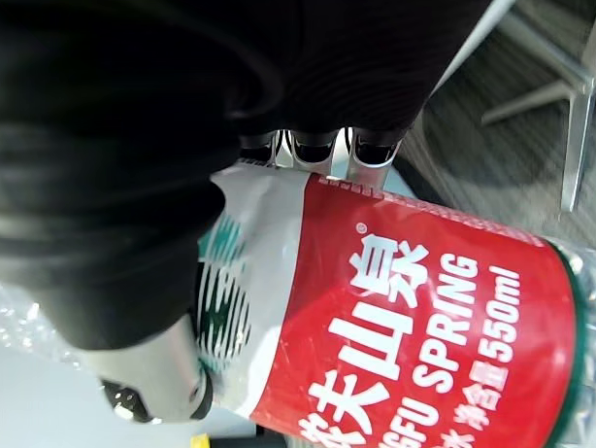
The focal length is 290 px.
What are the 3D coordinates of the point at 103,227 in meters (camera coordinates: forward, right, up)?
(0.046, -0.031, -0.001)

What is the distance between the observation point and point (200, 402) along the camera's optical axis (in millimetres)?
82

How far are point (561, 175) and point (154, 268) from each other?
767mm

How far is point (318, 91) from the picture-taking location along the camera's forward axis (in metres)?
0.07

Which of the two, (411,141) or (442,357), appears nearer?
(442,357)

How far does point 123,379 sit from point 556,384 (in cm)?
10.9

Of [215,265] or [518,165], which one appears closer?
[215,265]

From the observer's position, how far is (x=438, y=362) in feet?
0.26

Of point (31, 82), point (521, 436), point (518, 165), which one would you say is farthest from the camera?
point (518, 165)

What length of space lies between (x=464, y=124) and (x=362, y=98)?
2.931ft

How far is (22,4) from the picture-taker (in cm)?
3.1

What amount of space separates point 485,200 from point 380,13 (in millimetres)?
804

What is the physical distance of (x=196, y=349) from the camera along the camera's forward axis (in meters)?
0.08

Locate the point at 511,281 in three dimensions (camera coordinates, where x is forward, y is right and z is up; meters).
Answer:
(0.085, 0.061, -0.017)

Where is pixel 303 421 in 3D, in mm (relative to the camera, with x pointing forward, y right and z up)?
(85, 2, -58)

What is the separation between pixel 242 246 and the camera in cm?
8.6

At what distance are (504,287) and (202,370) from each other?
9.1 centimetres

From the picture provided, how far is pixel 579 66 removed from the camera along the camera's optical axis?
20.36 inches

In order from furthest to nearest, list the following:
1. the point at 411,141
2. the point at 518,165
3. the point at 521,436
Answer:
1. the point at 411,141
2. the point at 518,165
3. the point at 521,436

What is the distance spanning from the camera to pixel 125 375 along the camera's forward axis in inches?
2.53

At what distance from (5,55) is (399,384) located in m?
0.10

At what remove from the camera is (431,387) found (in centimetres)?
7.9
